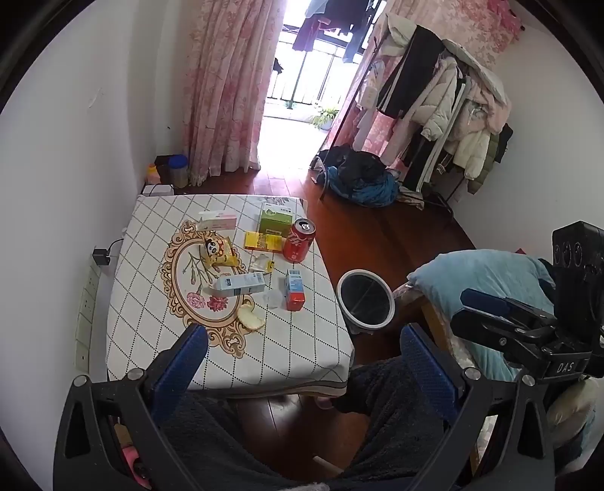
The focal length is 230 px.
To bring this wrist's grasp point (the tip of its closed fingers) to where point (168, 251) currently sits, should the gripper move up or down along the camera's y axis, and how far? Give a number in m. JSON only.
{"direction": "up", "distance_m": 0.048}

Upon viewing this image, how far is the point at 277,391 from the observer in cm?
47.3

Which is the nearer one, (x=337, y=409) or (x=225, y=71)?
(x=337, y=409)

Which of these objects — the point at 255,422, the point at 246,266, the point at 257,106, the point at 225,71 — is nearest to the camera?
the point at 246,266

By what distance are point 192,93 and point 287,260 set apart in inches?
43.62

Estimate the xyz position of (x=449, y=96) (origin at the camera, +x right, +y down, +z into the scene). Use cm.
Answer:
(87.6, -97.3, 94.9)

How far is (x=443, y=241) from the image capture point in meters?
1.770

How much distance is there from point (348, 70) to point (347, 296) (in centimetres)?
287.5

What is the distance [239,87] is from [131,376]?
57.20 inches

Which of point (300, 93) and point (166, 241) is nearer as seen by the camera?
point (166, 241)

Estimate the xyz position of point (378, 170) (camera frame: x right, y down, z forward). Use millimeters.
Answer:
(526, -615, 1518)

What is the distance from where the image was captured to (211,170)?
4.563 ft

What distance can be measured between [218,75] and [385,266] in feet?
4.740

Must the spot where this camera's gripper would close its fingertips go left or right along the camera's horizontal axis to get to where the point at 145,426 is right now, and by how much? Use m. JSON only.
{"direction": "left", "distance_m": 0.045}

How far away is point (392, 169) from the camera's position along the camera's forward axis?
1598mm

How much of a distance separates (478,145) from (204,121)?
1839 mm

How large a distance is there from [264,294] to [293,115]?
2763 millimetres

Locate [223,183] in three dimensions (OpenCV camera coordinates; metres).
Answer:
(-0.540, -0.487, 1.421)

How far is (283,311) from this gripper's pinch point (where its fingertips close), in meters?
0.403

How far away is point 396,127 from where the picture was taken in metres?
1.285

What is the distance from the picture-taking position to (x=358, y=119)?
132.0 centimetres

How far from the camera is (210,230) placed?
0.595 m

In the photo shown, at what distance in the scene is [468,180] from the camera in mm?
1437

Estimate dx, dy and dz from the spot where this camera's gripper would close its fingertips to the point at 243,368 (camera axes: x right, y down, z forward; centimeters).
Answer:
(-12.2, 18.6, 28.2)

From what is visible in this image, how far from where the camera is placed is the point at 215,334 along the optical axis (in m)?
0.439

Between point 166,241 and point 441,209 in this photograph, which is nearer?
point 166,241

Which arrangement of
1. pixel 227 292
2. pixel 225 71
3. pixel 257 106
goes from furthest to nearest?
pixel 257 106 → pixel 225 71 → pixel 227 292
